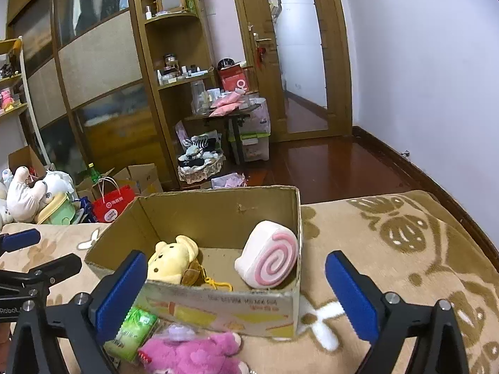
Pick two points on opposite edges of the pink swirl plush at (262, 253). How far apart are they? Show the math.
True span ≈ 6.4 cm
Opposite edges: (245, 244), (291, 269)
Span in the image = √((291 − 245)² + (269 − 244)²) = 52 px
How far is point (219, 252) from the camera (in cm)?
33.1
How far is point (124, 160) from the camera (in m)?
1.415
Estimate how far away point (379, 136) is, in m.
1.439
